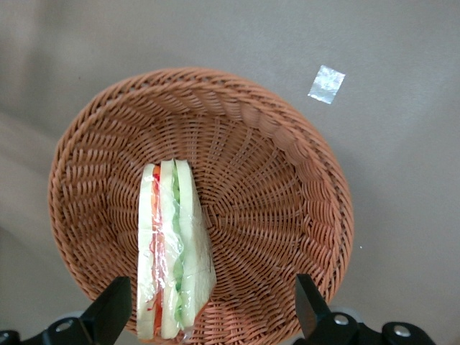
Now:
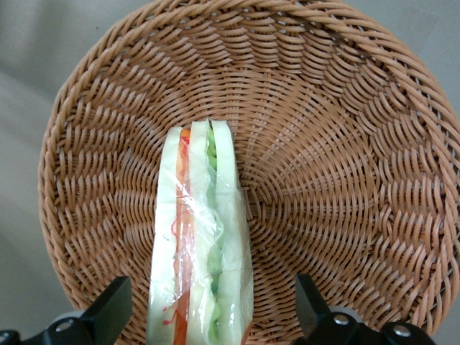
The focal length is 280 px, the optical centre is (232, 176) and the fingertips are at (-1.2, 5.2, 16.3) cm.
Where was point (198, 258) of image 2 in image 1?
[167, 268]
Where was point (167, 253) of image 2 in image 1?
[147, 265]
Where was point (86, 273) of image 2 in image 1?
[91, 270]
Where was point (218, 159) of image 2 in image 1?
[180, 193]
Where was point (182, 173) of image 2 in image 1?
[155, 205]
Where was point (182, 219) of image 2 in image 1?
[157, 241]
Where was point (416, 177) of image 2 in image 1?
[321, 200]
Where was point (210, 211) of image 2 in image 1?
[175, 235]
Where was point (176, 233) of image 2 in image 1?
[153, 251]
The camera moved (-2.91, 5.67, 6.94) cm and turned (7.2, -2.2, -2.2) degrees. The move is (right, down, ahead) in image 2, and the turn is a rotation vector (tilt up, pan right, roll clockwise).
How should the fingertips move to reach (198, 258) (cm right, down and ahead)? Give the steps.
Match in image 1: (167, 268)
Lens distortion: small
Corrected for the turn = (167, 268) rotated by (-7.2, 2.2, 2.2) degrees = (171, 305)
Parallax in y = 305 − 258 = 47 px
Pixels from centre = 305 − 176 = 129 px
Depth = (focal length × move down − pixels from centre × move ahead) ÷ parallax = (280 × 5.67 − 129 × 6.94) ÷ 47 = (1587.6 − 895.26) ÷ 47 = 692.34 ÷ 47 = 14.7 cm
Right of the camera = (x − centre x) × depth ÷ focal length = (198 − 232) × 14.7 ÷ 280 = -1.8 cm
Down from the camera = (y − centre y) × depth ÷ focal length = (258 − 176) × 14.7 ÷ 280 = 4.3 cm
Offset = (right, down, depth) − fingertips = (-1.8, 4.3, 14.7) − (-1.2, 5.2, 16.3) = (-0.6, -0.9, -1.6) cm
Between the fingers? maybe
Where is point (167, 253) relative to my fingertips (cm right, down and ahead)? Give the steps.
Match in image 1: (147, 265)
Lens distortion: small
Corrected for the turn = (147, 265) rotated by (-7.2, 2.2, 2.2) degrees = (151, 301)
Parallax in y = 301 − 253 = 48 px
Pixels from centre = 301 − 176 = 125 px
Depth = (focal length × move down − pixels from centre × move ahead) ÷ parallax = (280 × 5.67 − 125 × 6.94) ÷ 48 = (1587.6 − 867.5) ÷ 48 = 720.1 ÷ 48 = 15.0 cm
Right of the camera = (x − centre x) × depth ÷ focal length = (167 − 232) × 15.0 ÷ 280 = -3.5 cm
Down from the camera = (y − centre y) × depth ÷ focal length = (253 − 176) × 15.0 ÷ 280 = 4.1 cm
Offset = (right, down, depth) − fingertips = (-3.5, 4.1, 15.0) − (-1.2, 5.2, 16.3) = (-2.3, -1.1, -1.3) cm
Between the fingers? maybe
